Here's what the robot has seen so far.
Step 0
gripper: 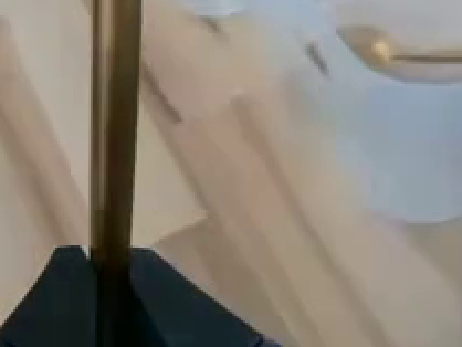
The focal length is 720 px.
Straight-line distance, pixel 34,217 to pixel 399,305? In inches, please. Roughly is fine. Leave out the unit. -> 6
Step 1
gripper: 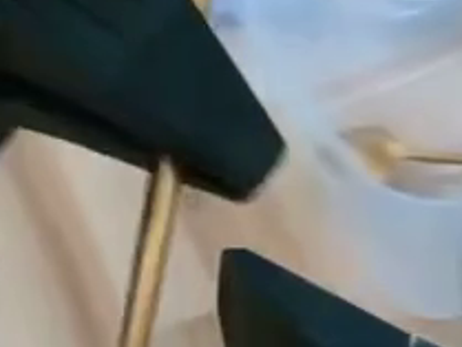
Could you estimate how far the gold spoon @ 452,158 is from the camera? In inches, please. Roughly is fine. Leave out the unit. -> 14
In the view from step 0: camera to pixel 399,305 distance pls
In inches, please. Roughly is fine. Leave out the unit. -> 10
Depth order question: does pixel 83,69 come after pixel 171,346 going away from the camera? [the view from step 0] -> yes
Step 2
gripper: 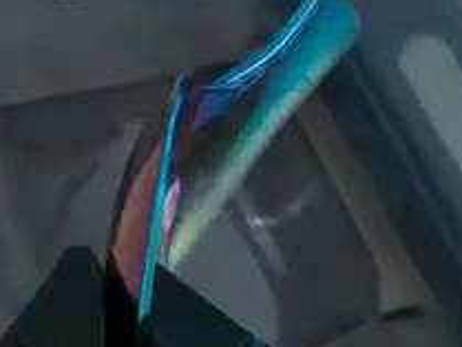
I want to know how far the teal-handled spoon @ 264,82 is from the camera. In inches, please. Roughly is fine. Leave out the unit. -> 11
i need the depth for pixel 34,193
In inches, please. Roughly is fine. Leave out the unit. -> 9
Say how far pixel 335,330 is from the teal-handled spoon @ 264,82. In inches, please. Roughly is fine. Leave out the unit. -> 4
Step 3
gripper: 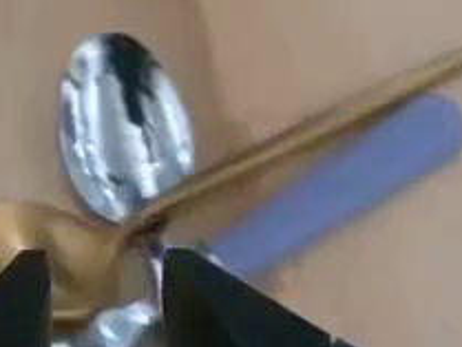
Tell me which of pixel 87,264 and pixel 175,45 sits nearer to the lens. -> pixel 87,264
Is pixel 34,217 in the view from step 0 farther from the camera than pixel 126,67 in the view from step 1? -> yes
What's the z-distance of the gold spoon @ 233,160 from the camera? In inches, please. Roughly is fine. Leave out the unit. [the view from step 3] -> 8
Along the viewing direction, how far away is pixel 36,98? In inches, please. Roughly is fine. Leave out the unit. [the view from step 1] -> 6
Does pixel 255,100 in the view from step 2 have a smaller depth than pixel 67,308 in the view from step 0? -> no
